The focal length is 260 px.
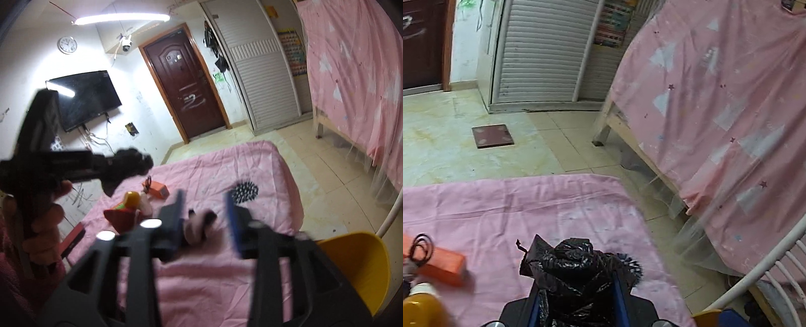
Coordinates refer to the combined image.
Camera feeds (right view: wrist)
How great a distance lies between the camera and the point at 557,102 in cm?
223.1

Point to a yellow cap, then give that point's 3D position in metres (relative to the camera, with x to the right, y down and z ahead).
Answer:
[421,316], at (-0.126, 0.100, 0.121)

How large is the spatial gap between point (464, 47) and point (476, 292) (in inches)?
96.31

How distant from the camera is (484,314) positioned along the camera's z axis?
0.622 feet

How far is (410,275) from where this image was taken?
0.171 metres

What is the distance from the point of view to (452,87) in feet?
7.036

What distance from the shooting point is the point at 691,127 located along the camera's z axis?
1363mm

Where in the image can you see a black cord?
(419, 249)

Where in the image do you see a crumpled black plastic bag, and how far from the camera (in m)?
(576, 300), 0.096 m

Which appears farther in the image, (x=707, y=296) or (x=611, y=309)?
(x=707, y=296)

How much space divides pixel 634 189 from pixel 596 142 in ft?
1.665

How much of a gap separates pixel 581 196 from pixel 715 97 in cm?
119.7

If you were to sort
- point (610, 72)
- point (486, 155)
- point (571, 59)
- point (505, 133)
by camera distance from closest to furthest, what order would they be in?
1. point (486, 155)
2. point (505, 133)
3. point (571, 59)
4. point (610, 72)

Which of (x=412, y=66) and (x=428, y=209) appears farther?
(x=412, y=66)

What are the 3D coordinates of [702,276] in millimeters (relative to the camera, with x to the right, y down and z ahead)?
(565, 598, 1274)

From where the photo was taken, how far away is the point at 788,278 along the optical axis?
0.436 m

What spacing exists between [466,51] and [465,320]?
248.6 cm

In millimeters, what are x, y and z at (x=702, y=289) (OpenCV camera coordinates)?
(548, 646, 1202)

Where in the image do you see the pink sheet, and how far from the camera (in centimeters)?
[491,207], 28.7 centimeters

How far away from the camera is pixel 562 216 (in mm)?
317

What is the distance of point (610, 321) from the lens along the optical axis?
97 millimetres
